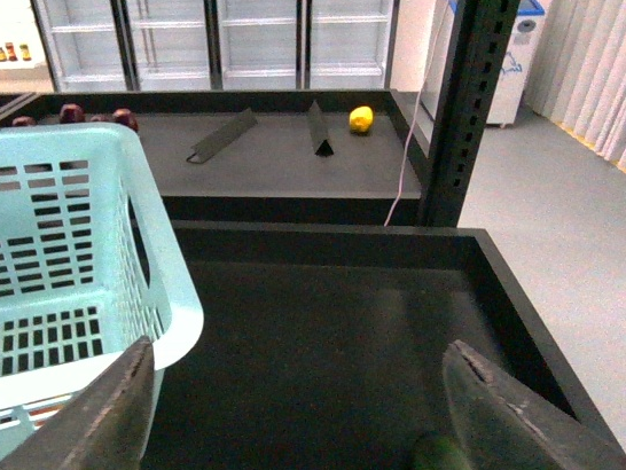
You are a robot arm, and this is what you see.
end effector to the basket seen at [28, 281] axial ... 0.312 m
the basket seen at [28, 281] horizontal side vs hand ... Left
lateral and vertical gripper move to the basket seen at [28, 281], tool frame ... 0.246 m left / 0.189 m down
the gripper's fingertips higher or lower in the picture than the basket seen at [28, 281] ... Lower
